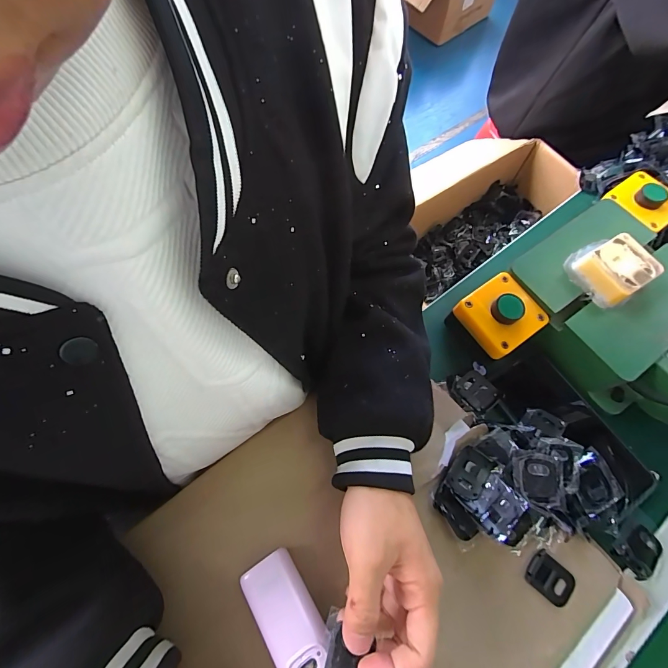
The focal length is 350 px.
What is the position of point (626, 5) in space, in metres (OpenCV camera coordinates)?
(0.437, -0.491, 0.526)

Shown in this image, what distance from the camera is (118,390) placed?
0.600ft

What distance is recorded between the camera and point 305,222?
0.682ft

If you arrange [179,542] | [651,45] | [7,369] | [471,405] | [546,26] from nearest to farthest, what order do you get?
[7,369] < [179,542] < [471,405] < [651,45] < [546,26]

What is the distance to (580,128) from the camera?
79.9cm

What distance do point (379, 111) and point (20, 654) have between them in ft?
1.311

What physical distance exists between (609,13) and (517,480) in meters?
0.784

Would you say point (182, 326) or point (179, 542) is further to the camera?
point (179, 542)

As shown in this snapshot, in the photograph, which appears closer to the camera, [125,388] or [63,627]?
[125,388]

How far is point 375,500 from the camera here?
0.793ft

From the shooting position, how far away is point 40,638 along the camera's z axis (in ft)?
0.720

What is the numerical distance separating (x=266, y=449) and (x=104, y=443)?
0.537 ft

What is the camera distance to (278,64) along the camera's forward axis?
0.169 m

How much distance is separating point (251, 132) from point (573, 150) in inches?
37.95

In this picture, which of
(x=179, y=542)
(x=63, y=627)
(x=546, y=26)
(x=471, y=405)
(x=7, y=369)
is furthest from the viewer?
(x=546, y=26)

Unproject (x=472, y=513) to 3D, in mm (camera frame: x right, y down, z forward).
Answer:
(118, 152, 299)

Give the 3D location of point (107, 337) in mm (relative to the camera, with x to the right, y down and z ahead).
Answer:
(-107, 2, 166)

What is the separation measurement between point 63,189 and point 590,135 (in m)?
1.049

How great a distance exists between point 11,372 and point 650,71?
1104mm

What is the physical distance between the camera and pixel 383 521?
23.4cm

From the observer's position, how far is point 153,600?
10.73 inches

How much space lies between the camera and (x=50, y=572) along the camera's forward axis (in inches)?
9.63

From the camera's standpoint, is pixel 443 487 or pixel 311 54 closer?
pixel 311 54
